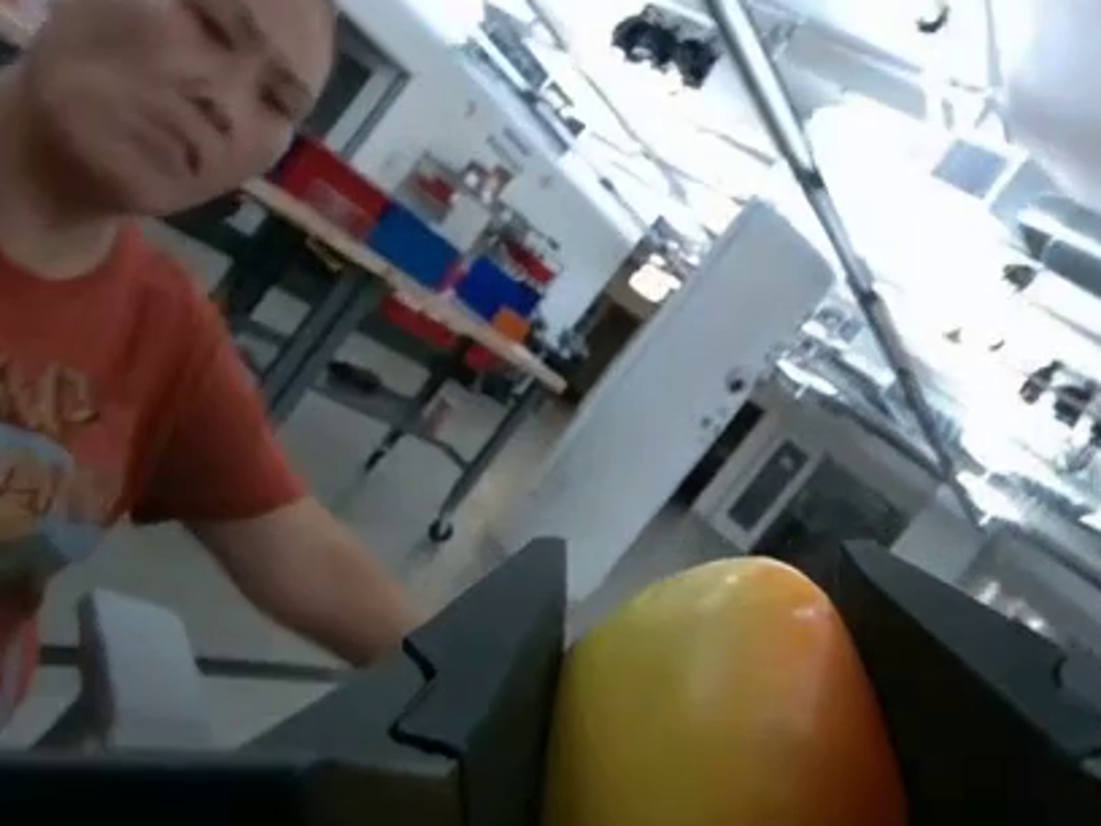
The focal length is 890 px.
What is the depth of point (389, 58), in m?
4.810
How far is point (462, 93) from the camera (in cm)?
505.8
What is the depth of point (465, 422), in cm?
492.0
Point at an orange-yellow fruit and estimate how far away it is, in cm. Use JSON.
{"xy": [721, 776], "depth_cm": 7.6}
